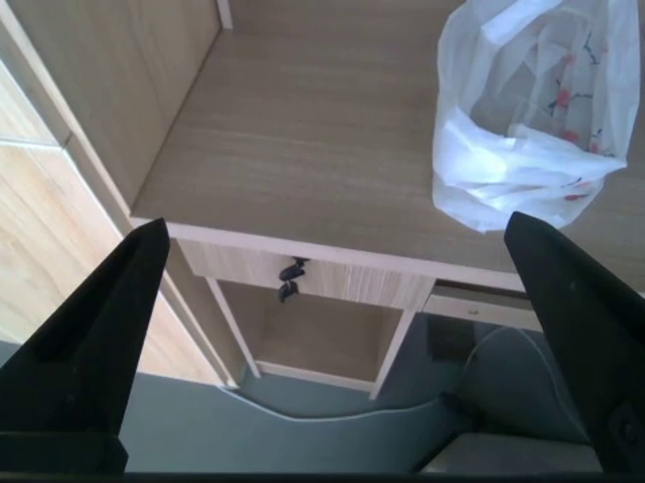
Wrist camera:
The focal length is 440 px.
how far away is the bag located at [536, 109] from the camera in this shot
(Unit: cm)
Its depth is about 53.5 centimetres.
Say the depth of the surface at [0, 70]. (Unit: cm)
29.1 centimetres.
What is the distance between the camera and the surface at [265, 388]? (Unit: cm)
Roughly 106.1 centimetres.
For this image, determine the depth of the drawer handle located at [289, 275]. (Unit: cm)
47.3 centimetres from the camera.
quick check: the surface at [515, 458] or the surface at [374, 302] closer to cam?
the surface at [374, 302]
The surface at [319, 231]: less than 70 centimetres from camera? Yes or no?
Yes
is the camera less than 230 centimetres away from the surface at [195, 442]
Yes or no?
Yes
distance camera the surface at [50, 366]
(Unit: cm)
7.8 centimetres or so.
